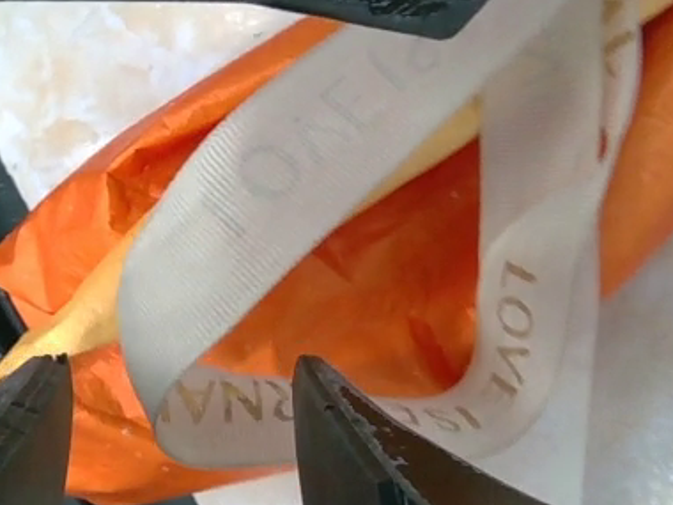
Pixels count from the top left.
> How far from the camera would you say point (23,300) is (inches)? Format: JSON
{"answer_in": 7.9}
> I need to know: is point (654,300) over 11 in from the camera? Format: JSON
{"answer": false}
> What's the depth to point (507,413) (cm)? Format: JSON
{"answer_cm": 17.2}
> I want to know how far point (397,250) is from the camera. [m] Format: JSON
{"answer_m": 0.191}
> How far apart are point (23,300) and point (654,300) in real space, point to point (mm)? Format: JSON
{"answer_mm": 171}
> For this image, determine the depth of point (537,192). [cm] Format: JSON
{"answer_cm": 17.5}
